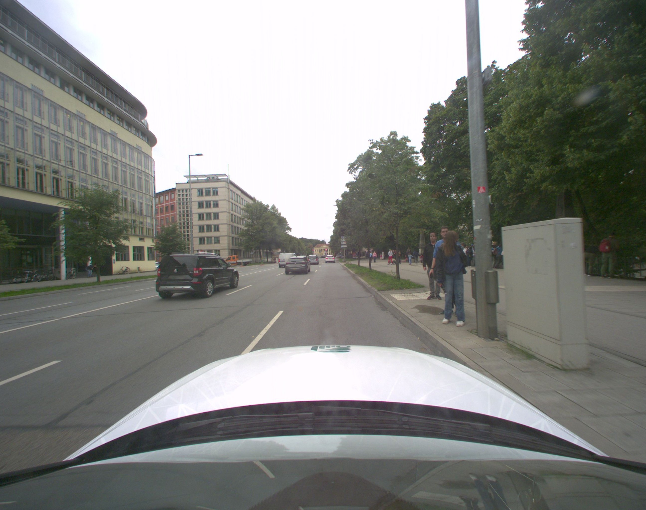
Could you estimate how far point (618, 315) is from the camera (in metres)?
4.23

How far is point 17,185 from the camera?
19723mm

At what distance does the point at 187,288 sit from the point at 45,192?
26280mm

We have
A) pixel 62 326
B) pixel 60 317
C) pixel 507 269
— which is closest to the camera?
pixel 62 326

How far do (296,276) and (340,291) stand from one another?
812cm

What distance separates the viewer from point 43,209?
2349cm

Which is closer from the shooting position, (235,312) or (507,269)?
(235,312)

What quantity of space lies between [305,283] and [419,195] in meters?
6.85

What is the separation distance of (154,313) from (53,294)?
12327 mm

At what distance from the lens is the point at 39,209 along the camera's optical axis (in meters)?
23.7

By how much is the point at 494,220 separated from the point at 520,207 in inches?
394

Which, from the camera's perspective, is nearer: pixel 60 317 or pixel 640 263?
pixel 60 317

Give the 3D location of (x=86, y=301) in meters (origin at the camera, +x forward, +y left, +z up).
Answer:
(9.28, 9.26, -1.81)

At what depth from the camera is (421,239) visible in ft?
98.6

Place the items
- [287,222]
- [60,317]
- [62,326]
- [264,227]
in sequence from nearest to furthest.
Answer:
[62,326], [60,317], [264,227], [287,222]

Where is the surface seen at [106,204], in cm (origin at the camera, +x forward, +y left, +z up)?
(1700, 1556, 340)

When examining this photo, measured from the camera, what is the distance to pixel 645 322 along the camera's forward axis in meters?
3.83

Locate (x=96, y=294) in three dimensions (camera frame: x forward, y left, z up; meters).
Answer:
(11.18, 10.68, -1.89)

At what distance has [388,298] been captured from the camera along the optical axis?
282 inches

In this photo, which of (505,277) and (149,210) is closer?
(505,277)

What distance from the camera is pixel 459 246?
16.3 feet

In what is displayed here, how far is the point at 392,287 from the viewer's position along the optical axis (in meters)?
8.90

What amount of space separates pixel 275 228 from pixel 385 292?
184 feet
